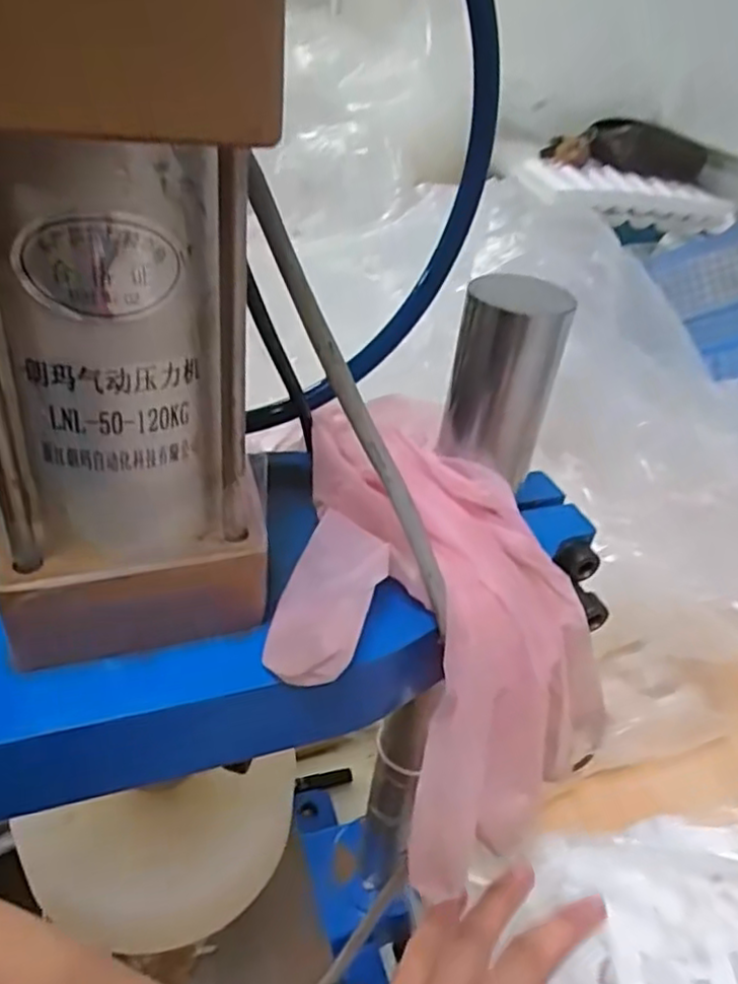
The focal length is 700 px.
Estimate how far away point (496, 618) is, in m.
0.168
